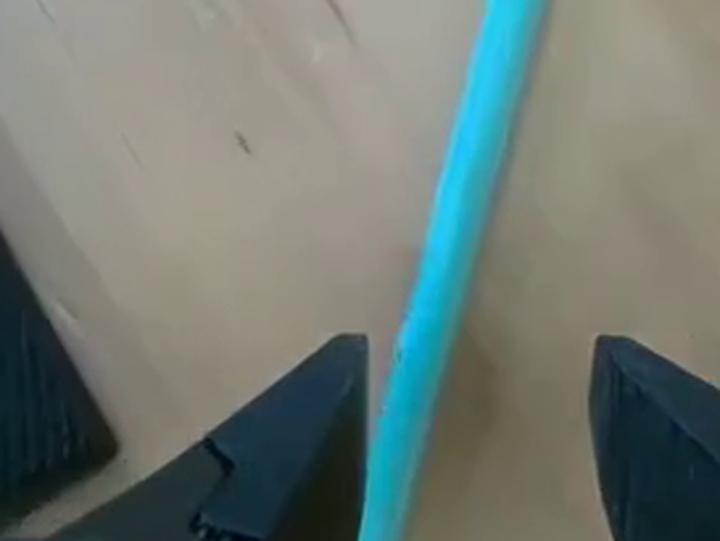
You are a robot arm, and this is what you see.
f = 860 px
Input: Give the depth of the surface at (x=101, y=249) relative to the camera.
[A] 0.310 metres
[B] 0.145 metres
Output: [B]
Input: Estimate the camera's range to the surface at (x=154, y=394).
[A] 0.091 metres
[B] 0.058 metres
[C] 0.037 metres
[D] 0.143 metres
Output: [D]
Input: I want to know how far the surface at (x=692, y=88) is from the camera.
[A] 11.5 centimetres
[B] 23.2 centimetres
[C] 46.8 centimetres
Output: [A]
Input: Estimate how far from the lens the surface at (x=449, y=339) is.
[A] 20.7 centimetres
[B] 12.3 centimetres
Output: [B]
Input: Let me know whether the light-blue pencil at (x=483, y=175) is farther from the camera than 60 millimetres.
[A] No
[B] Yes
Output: [B]
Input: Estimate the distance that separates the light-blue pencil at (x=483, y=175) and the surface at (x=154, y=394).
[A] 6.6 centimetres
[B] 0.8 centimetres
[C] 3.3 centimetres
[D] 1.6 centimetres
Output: [A]
